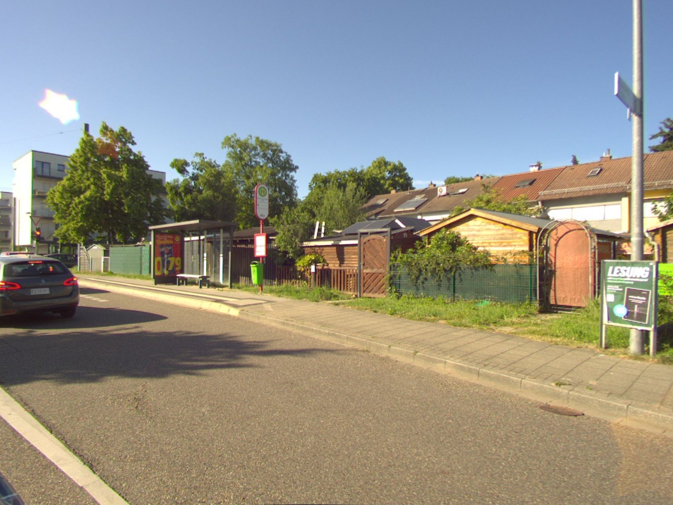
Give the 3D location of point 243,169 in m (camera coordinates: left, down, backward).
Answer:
(9.68, -8.37, -42.92)

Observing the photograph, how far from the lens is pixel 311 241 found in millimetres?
16253

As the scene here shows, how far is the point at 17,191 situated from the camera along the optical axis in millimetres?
62984

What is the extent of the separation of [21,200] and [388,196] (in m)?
56.2

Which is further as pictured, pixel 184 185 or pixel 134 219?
pixel 184 185

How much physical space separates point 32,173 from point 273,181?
41939mm

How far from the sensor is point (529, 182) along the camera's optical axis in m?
33.1

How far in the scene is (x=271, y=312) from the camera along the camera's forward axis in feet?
32.3

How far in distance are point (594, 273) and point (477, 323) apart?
3.39 m

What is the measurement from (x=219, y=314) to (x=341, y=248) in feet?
16.8

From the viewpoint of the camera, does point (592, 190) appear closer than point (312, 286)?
No

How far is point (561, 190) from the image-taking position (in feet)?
95.8

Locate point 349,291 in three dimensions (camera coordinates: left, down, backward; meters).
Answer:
(-0.40, 1.21, -13.55)

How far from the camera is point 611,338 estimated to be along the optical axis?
6590 mm

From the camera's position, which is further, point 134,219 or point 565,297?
point 134,219

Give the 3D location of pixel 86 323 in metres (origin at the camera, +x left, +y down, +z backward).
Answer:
(5.63, 1.56, -9.10)

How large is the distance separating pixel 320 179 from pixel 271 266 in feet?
103

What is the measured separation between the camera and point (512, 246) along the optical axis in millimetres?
11006

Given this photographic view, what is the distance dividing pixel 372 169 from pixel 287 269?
44.3 m

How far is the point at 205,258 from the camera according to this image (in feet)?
54.3

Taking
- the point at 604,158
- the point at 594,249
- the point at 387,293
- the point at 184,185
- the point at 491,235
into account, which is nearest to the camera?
the point at 594,249

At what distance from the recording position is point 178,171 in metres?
37.2

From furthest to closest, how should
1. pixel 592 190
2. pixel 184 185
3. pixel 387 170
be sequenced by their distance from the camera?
1. pixel 387 170
2. pixel 184 185
3. pixel 592 190
